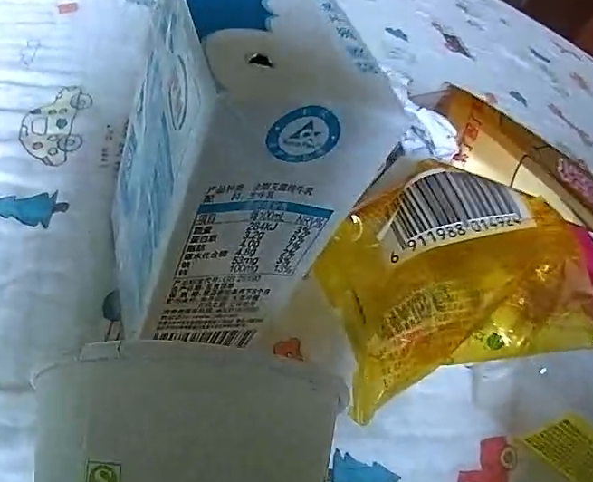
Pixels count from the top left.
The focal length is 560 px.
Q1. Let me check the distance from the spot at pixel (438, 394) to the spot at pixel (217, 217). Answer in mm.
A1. ~129 mm

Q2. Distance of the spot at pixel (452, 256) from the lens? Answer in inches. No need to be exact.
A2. Close to 6 in.

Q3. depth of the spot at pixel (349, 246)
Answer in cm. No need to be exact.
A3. I'd say 16 cm.

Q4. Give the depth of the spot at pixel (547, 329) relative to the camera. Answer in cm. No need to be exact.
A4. About 17 cm from the camera.

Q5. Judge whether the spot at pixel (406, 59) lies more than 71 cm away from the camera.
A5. no

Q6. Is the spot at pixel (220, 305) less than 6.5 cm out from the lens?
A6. no

